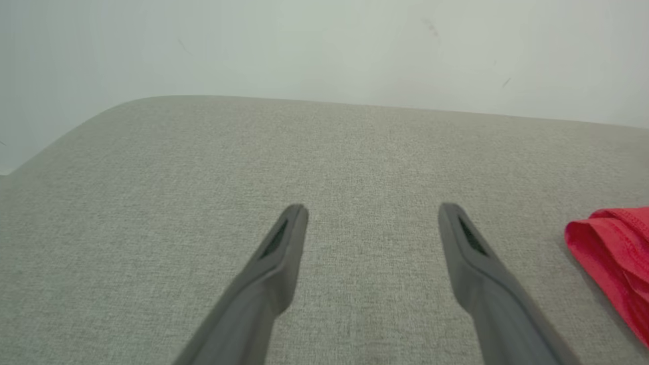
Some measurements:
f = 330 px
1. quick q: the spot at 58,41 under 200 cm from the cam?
Yes.
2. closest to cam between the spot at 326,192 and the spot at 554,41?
The spot at 326,192.
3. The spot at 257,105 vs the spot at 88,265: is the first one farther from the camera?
Yes.
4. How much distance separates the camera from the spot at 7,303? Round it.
20 cm.
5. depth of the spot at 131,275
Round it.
21 cm.
